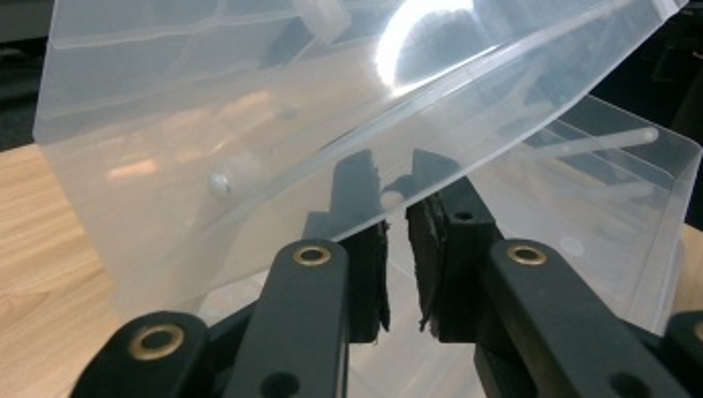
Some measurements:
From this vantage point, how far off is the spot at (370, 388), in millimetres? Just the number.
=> 290
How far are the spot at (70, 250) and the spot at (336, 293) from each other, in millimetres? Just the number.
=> 345
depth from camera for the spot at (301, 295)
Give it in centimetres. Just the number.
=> 6.9
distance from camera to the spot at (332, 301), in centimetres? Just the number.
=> 6.8
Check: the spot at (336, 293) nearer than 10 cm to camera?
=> Yes
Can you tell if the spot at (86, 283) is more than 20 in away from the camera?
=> No
